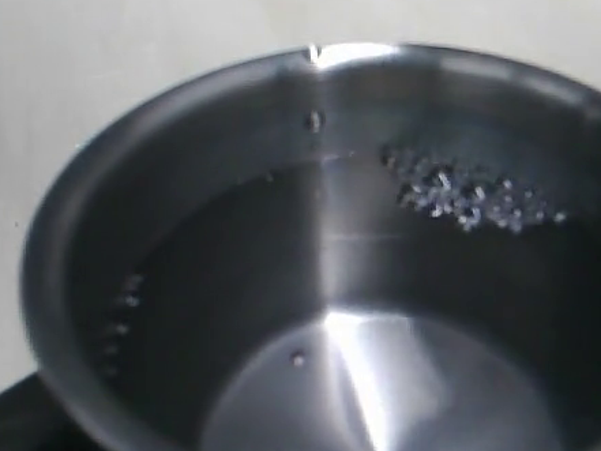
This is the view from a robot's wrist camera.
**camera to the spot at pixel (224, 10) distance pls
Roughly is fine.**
31cm.

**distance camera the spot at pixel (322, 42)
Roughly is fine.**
28cm.

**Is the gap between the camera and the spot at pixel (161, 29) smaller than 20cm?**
No.

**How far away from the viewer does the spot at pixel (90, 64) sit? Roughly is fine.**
27cm.

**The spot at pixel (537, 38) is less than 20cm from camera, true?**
No.

